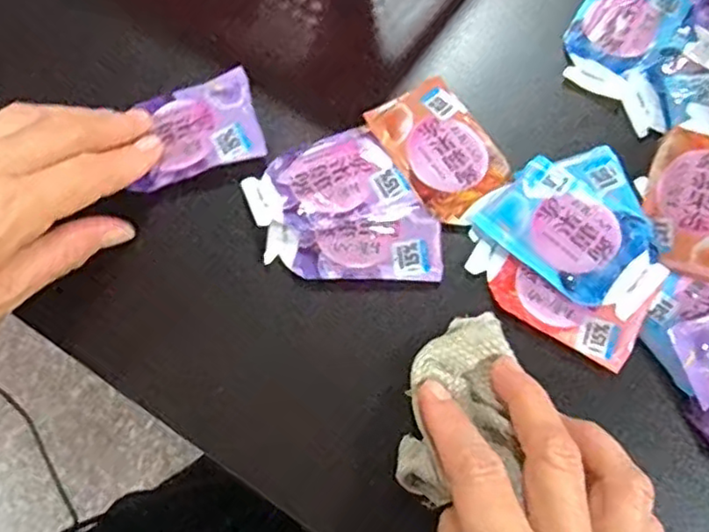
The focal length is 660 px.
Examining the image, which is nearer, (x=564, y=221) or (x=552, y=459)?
(x=552, y=459)

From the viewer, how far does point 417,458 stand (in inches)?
10.11

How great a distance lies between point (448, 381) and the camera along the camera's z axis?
0.273m

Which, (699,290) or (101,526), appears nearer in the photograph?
(699,290)

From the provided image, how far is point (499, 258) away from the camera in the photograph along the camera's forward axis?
0.292m

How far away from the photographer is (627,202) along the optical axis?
0.950 ft

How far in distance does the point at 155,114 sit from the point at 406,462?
20.0cm

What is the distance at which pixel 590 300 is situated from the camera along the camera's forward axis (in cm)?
27.6

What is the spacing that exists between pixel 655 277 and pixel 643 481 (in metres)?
0.088

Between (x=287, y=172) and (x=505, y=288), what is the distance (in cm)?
11.3

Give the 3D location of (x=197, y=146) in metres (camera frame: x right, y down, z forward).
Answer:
(-0.073, -0.056, 0.311)

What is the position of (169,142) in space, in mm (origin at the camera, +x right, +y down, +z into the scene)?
(-86, -58, 313)

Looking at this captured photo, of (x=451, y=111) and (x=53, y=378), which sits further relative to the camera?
(x=53, y=378)

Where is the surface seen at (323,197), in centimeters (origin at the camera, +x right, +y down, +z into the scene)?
(-1.4, -3.2, 30.2)

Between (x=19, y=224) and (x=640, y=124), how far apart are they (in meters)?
0.270

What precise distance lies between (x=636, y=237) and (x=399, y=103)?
12.4cm

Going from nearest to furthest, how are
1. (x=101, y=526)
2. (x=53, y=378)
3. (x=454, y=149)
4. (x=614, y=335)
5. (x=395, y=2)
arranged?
(x=614, y=335) → (x=454, y=149) → (x=395, y=2) → (x=101, y=526) → (x=53, y=378)

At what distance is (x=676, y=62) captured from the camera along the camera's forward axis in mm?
303

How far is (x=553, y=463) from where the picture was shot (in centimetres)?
22.5

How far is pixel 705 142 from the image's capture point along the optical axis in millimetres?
284

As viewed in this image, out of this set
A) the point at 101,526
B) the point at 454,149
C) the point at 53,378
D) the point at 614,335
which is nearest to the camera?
the point at 614,335

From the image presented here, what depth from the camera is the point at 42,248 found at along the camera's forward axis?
0.275 metres

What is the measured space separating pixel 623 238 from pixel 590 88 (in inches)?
3.22
